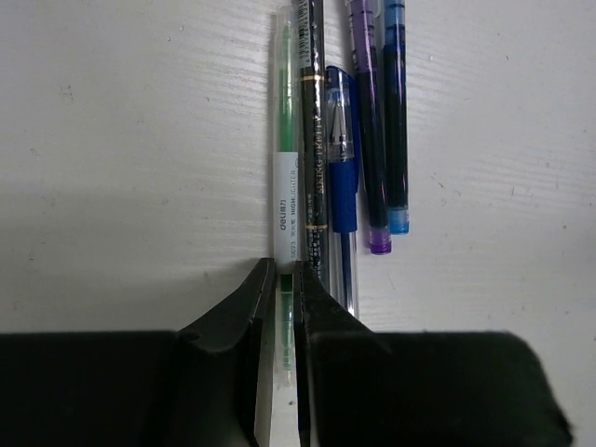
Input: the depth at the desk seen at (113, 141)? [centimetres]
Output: 12.6cm
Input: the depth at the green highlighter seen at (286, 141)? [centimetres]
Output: 14.0cm
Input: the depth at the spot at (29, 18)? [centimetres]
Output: 11.3cm
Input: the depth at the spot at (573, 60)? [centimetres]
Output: 17.9cm
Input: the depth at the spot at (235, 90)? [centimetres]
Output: 13.5cm
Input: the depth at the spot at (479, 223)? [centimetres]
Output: 18.0cm
